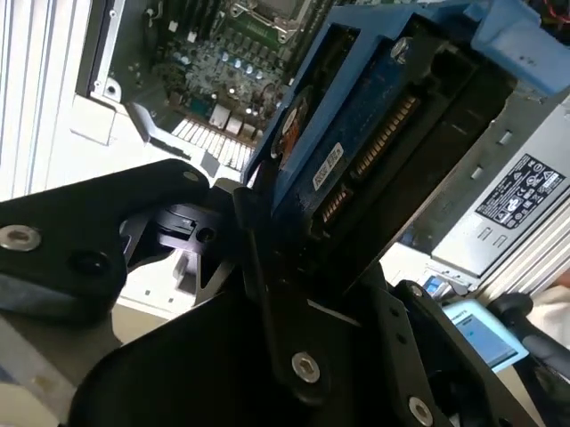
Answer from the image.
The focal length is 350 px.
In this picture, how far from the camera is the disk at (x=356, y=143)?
97mm.

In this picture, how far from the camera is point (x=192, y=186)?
106mm.

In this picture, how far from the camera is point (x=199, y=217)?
106mm.

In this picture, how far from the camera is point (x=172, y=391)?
59mm.

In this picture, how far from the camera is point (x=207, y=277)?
111mm.

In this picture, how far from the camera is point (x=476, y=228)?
338mm.

